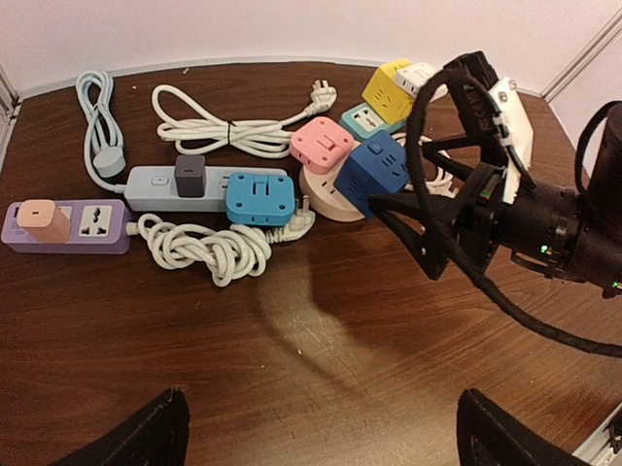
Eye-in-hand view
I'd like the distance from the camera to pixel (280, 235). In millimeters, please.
330
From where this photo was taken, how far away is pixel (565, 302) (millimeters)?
419
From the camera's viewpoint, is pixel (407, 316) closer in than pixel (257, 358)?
no
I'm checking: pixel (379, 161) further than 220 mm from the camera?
yes
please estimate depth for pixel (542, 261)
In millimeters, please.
191
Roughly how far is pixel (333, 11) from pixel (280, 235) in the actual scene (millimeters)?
357
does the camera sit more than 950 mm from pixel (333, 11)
no
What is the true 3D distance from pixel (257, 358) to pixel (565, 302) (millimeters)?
472
